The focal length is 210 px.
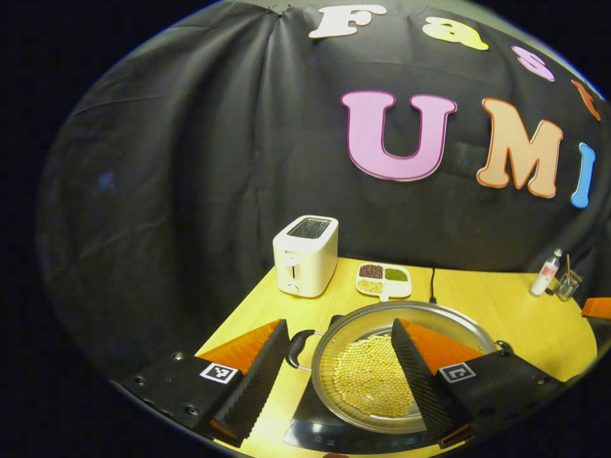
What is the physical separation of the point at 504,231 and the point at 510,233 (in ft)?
0.10

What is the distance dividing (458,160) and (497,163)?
119 millimetres

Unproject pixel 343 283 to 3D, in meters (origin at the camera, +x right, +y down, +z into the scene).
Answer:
(0.097, 0.167, 0.529)

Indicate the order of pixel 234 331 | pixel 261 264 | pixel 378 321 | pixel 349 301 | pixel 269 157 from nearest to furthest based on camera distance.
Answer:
1. pixel 378 321
2. pixel 234 331
3. pixel 349 301
4. pixel 269 157
5. pixel 261 264

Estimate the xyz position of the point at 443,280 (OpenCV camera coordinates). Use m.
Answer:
(0.401, 0.176, 0.494)

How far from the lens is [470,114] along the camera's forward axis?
33.0cm

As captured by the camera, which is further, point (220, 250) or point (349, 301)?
point (220, 250)

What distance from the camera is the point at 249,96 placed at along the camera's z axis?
53.3 centimetres

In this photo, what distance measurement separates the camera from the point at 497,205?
39.4 cm

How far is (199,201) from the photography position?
557 mm

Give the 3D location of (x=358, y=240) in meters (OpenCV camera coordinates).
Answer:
(0.163, 0.040, 0.629)

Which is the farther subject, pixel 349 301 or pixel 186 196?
pixel 186 196

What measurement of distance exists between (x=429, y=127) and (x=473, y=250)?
17.37 inches

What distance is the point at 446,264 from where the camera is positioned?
0.54m

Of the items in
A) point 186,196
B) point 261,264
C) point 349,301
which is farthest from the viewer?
point 261,264

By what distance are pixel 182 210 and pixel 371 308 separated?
55.0 cm

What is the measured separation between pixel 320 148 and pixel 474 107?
474mm

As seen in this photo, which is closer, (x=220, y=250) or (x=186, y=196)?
(x=186, y=196)

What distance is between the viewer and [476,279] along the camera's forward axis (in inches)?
18.49

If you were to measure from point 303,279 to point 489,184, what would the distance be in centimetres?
56.8

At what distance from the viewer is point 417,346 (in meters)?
0.09

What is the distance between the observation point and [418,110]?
0.40 m

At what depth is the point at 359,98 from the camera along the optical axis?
0.46m
